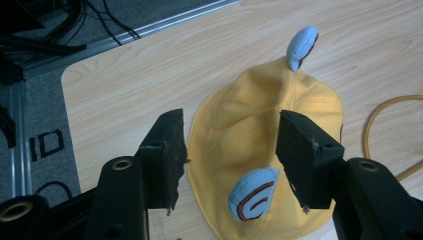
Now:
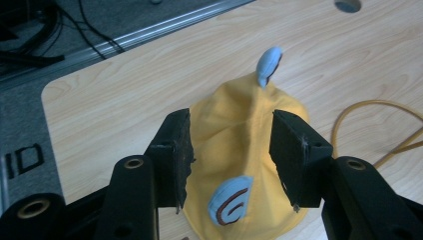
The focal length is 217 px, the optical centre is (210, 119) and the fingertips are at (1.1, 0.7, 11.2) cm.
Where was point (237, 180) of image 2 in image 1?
[263, 172]
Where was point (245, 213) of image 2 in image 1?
[268, 209]
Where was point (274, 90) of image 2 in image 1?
[305, 77]
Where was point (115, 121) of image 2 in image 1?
[132, 107]
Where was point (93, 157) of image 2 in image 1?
[109, 142]
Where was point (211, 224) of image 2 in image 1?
[228, 219]
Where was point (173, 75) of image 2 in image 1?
[193, 61]
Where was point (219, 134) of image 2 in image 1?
[242, 122]
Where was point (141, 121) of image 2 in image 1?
[158, 108]
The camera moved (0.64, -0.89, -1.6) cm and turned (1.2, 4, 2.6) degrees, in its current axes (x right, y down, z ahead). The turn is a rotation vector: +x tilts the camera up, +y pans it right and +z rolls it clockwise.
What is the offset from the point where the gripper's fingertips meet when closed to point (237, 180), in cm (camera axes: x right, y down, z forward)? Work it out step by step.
Same point in image 1: (263, 172)
Lens distortion: small
With the camera's turn undone = (263, 172) rotated by (-1.2, -4, -2.6) degrees = (250, 174)
Shift in x = 250 − 237 = 13 px
Pixels from centre = 250 − 210 = 40 px
Depth = (focal length × move right − pixels from centre × move ahead) ÷ shift = (217 × 0.64 − 40 × (-1.6)) ÷ 13 = (138.88 − (-64)) ÷ 13 = 202.88 ÷ 13 = 15.6 cm
Right of the camera = (x − centre x) × depth ÷ focal length = (237 − 210) × 15.6 ÷ 217 = 1.9 cm
Down from the camera = (y − centre y) × depth ÷ focal length = (180 − 119) × 15.6 ÷ 217 = 4.4 cm
Offset = (right, down, depth) − fingertips = (1.9, 4.4, 15.6) − (1.1, 0.7, 11.2) = (0.8, 3.7, 4.4) cm
Would closing now pinch that exact spot? no
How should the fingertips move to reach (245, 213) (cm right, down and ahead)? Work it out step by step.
Same point in image 1: (268, 209)
Lens distortion: small, but there's too little parallax to triangulate reliably
Depth ≈ 18.1 cm
Right of the camera = (x − centre x) × depth ÷ focal length = (245 − 210) × 18.1 ÷ 217 = 2.9 cm
Down from the camera = (y − centre y) × depth ÷ focal length = (213 − 119) × 18.1 ÷ 217 = 7.8 cm
Offset = (right, down, depth) − fingertips = (2.9, 7.8, 18.1) − (1.1, 0.7, 11.2) = (1.8, 7.1, 6.9) cm
Would closing now pinch that exact spot? no
